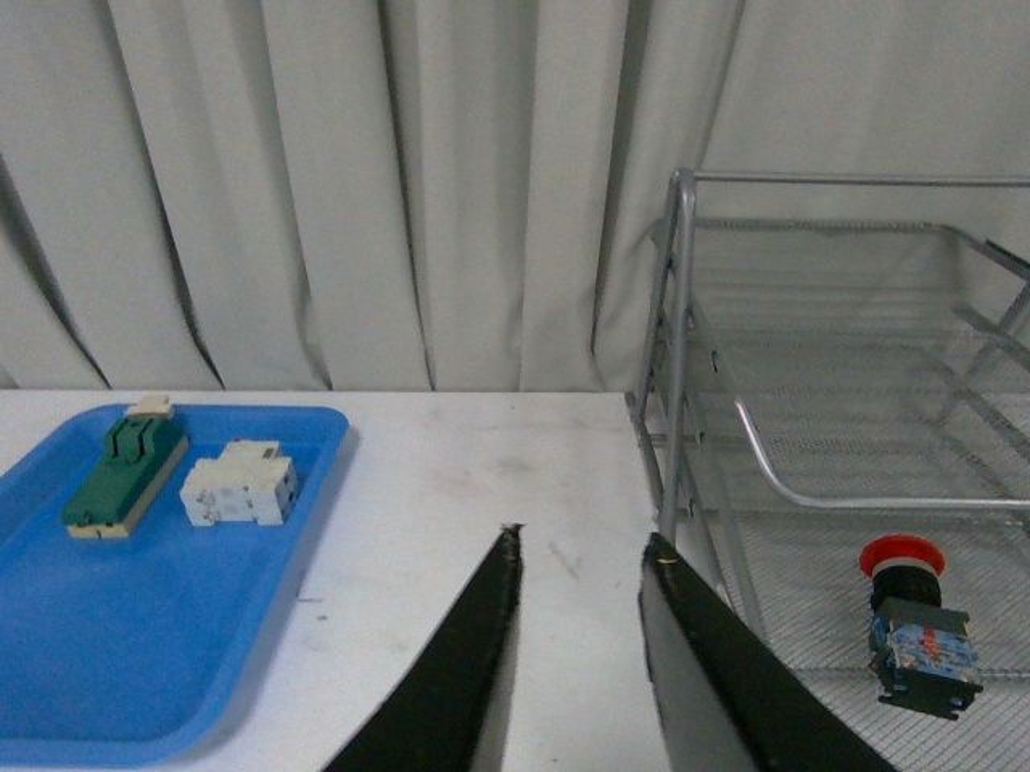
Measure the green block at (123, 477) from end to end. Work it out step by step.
Actual size ≈ 12.6 cm
Opposite edges: (86, 537), (170, 406)
Size in the image = √((170 − 86)² + (537 − 406)²) = 156 px
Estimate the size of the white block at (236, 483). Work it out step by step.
Actual size ≈ 8.4 cm
Opposite edges: (184, 484), (296, 482)
Size in the image = √((296 − 184)² + (484 − 482)²) = 112 px
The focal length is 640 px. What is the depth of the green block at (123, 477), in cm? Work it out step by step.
Depth = focal length × actual size / size in the image = 640 × 12.6 / 156 = 51.7 cm
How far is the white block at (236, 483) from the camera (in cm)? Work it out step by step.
Depth = focal length × actual size / size in the image = 640 × 8.4 / 112 = 48.0 cm
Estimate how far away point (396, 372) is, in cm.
66.2
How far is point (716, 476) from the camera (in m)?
0.38
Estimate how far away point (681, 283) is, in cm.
41.4
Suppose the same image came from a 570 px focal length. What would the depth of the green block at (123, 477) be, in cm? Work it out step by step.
Depth = focal length × actual size / size in the image = 570 × 12.6 / 156 = 46.0 cm
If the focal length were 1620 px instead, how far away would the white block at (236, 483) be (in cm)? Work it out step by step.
Depth = focal length × actual size / size in the image = 1620 × 8.4 / 112 = 121.5 cm
